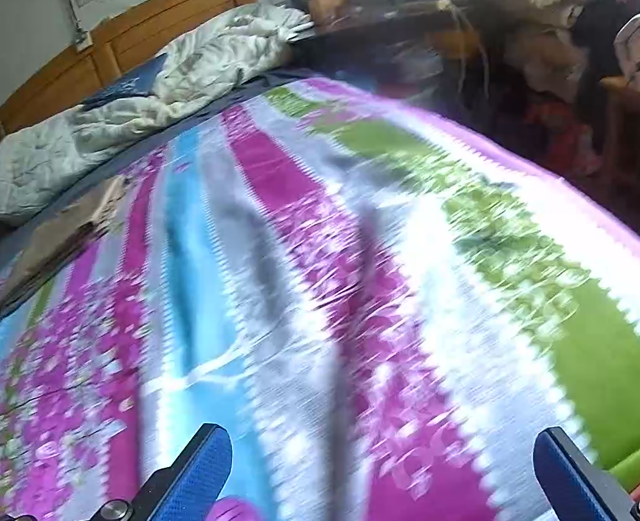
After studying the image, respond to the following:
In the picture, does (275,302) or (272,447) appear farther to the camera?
(275,302)

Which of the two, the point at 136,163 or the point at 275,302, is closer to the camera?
the point at 275,302

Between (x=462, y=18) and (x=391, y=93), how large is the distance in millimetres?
415

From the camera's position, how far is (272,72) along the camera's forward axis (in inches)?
48.07

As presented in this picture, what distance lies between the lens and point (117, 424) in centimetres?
26.0

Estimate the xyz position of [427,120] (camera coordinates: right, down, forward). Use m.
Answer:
(0.132, -0.186, 0.467)

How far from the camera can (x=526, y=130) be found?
1.351m

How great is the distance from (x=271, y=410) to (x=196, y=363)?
8.8cm

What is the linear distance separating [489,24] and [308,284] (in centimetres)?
136.4

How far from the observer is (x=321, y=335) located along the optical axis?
257mm

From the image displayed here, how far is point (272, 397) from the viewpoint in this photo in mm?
233

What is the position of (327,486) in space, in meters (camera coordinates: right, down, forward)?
(0.001, 0.119, 0.180)

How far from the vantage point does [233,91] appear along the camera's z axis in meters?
1.221

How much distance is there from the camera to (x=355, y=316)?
0.256 m

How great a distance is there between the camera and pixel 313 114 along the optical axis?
2.181 feet

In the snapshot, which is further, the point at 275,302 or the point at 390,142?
the point at 390,142

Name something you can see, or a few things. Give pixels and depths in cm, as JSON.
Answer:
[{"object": "wooden headboard", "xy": [136, 47], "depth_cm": 142.0}, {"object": "rumpled pale quilt", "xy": [137, 105], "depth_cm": 119.3}]

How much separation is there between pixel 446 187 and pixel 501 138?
133.1 centimetres
